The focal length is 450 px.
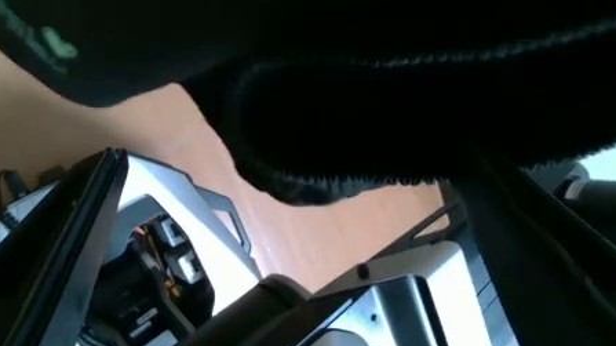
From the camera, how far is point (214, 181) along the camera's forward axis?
1214 mm

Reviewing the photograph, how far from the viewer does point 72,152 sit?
984 mm

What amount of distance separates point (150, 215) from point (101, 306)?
20.1 centimetres

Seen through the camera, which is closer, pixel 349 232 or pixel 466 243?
pixel 466 243

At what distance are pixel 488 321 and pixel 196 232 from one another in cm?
63.5

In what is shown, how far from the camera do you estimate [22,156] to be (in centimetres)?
91.7

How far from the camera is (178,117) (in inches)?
45.67

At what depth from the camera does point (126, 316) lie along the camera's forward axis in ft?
2.785

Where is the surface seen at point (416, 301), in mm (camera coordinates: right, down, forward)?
(86, 103, 375)

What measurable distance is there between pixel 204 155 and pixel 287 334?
91.7cm

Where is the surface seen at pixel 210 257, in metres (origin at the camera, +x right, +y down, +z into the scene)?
(-0.214, 0.180, 0.956)

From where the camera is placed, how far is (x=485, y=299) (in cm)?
42.6

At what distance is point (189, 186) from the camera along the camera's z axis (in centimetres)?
90.6

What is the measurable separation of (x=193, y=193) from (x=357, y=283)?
602mm

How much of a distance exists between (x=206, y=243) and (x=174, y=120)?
0.377m

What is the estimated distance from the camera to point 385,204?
1652mm

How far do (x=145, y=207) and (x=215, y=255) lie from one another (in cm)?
19.9

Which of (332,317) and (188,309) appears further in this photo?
(188,309)

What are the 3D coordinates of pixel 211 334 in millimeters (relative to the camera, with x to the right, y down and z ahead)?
(-87, 144, 395)

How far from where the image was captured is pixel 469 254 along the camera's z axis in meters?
0.411

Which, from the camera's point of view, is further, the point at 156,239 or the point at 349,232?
the point at 349,232

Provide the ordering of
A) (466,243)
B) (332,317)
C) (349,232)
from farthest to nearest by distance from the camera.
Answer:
(349,232) > (466,243) > (332,317)

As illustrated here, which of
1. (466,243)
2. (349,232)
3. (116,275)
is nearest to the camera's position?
(466,243)
